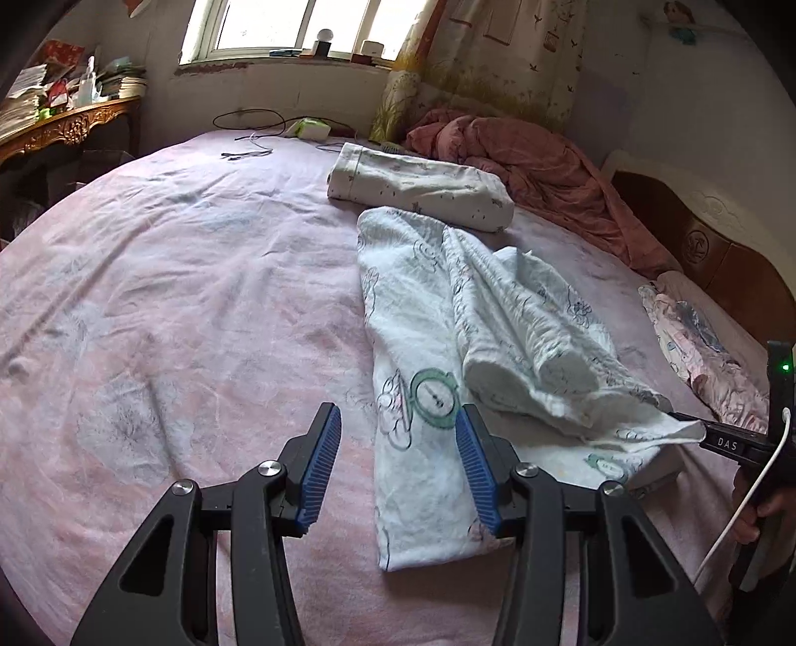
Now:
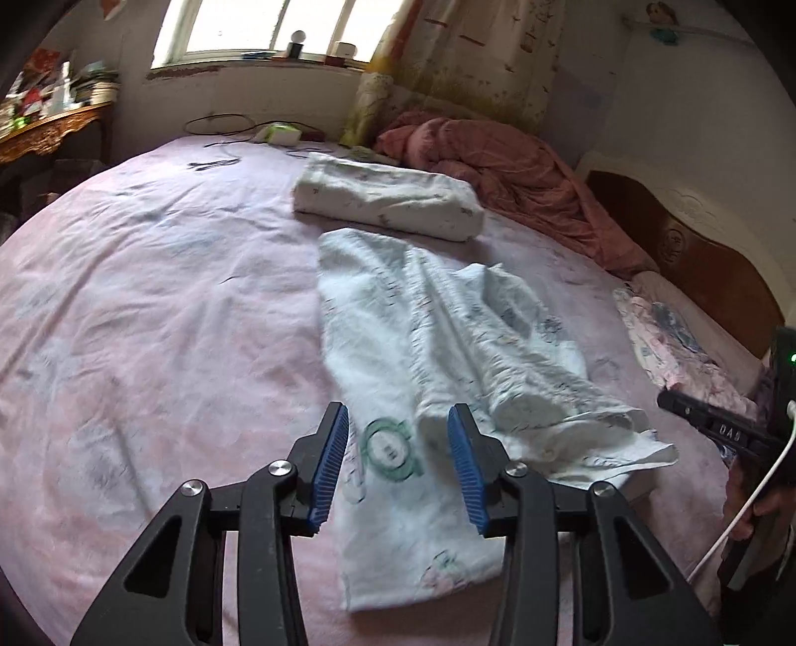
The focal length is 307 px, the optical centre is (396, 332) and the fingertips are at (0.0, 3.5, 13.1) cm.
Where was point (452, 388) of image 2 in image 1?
[495, 344]
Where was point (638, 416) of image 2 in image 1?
[664, 402]
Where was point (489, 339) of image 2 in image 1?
[534, 302]
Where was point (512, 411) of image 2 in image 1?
[551, 378]
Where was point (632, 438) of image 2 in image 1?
[660, 418]
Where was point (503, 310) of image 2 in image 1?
[536, 290]
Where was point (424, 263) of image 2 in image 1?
[462, 240]
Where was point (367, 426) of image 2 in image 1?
[414, 376]
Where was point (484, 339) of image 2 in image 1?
[530, 302]
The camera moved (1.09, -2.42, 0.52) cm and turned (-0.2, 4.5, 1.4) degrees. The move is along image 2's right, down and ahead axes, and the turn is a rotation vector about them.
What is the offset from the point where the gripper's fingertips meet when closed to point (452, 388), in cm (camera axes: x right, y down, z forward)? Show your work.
In image 1: (495, 344)
Lens distortion: small
With the camera's turn undone = (495, 344) rotated by (0.2, -4.5, -1.4) degrees = (469, 341)
Parallax in y = 341 - 388 = -47 px
Pixels from centre = 341 - 332 = 9 px
Depth = (focal length * move down - pixels from centre * move ahead) / parallax = (307 * (-2.42) - 9 * 0.52) / (-47) = (-742.94 - 4.68) / (-47) = -747.62 / (-47) = 15.9 cm
Right of the camera = (x - centre x) * depth / focal length = (452 - 396) * 15.9 / 307 = 2.9 cm
Down from the camera = (y - centre y) * depth / focal length = (388 - 332) * 15.9 / 307 = 2.9 cm
Offset = (right, down, depth) - fingertips = (2.9, 2.9, 15.9) - (0.0, 3.5, 13.1) = (2.9, -0.6, 2.8) cm
Is that point where the fingertips would close? no
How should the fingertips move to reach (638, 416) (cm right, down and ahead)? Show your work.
In image 1: (664, 402)
Lens distortion: too large to triangulate
Depth: about 20.2 cm
Right of the camera: about 21.6 cm
Down from the camera: about 7.5 cm
Offset = (right, down, depth) - fingertips = (21.6, 7.5, 20.2) - (0.0, 3.5, 13.1) = (21.6, 4.0, 7.1) cm
Is that point where the fingertips would close? no
